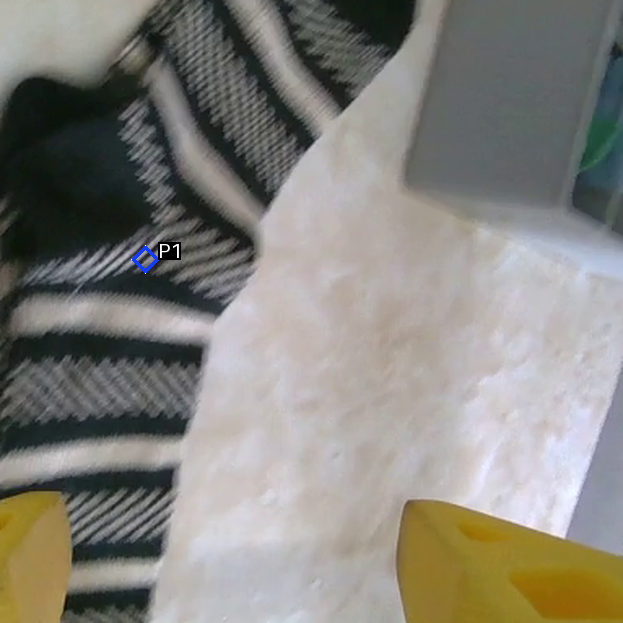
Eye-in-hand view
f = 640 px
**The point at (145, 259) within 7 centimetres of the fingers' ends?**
nope

